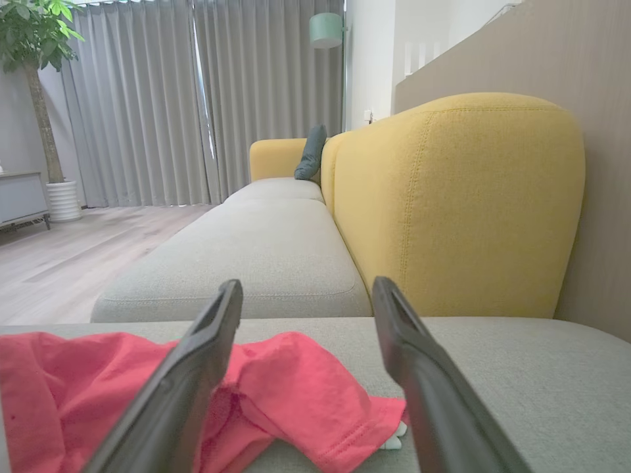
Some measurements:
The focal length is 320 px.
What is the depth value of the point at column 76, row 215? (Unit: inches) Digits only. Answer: 120.9
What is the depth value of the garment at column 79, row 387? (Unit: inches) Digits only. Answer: 7.9
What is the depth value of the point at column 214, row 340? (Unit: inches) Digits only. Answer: 3.3
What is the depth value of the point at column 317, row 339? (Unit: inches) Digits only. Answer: 15.0
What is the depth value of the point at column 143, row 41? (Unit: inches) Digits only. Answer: 133.8
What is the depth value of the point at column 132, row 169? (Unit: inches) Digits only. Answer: 145.4
